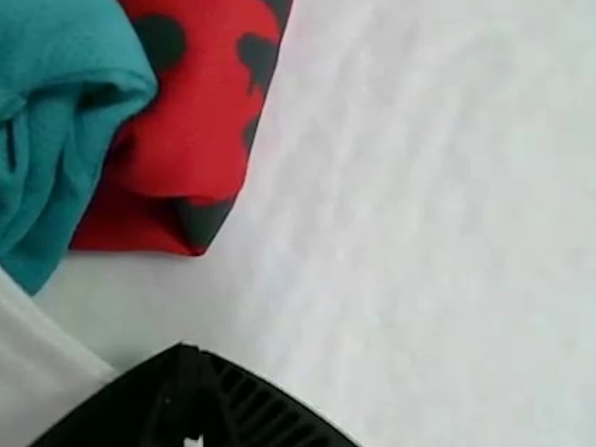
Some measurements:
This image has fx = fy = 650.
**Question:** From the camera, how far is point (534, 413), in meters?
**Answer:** 0.182 m.

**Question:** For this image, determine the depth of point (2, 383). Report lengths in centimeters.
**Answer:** 11.8 cm.

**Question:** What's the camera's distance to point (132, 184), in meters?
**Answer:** 0.120 m.

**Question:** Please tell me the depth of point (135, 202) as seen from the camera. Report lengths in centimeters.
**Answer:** 13.1 cm.

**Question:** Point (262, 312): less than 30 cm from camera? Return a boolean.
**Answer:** True

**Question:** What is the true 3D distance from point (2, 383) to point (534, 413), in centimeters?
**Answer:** 13.8 cm.

